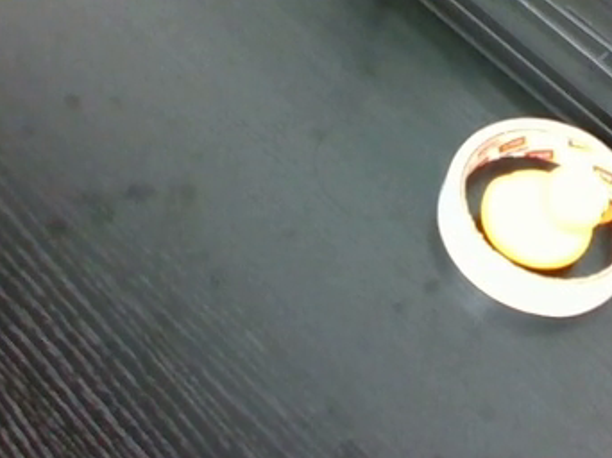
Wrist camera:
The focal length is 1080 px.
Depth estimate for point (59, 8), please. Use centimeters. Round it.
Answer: Around 52cm.
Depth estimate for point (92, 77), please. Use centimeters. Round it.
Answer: Around 50cm.
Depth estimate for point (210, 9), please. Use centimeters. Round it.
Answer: Around 53cm.
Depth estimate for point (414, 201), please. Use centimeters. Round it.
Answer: Around 49cm.
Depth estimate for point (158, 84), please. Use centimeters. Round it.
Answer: Around 50cm.
